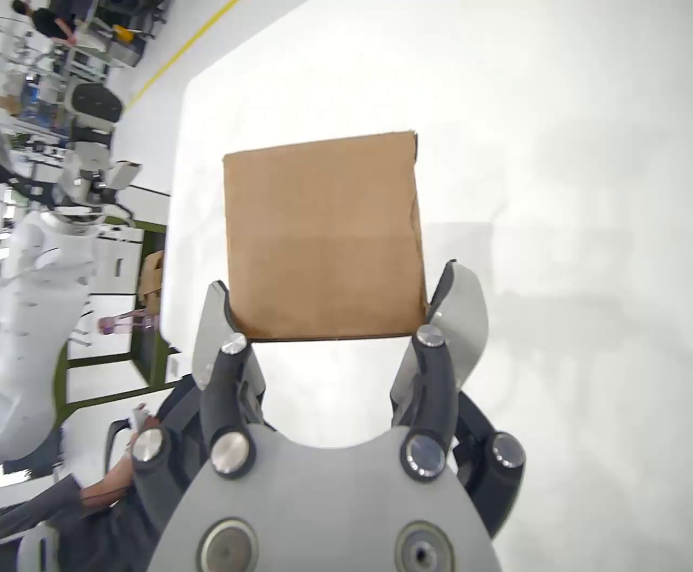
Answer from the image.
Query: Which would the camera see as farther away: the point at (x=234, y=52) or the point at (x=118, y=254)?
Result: the point at (x=118, y=254)
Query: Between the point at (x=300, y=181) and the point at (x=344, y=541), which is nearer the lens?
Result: the point at (x=344, y=541)
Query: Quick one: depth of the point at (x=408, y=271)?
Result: about 4.0 inches
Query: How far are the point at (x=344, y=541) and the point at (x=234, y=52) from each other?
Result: about 25.6 inches
